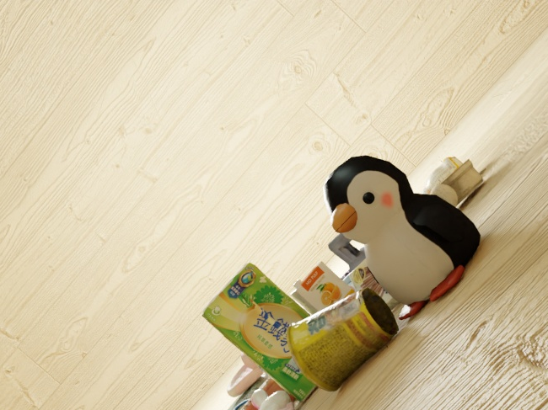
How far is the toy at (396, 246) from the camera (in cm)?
90.6
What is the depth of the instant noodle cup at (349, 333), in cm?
92.6
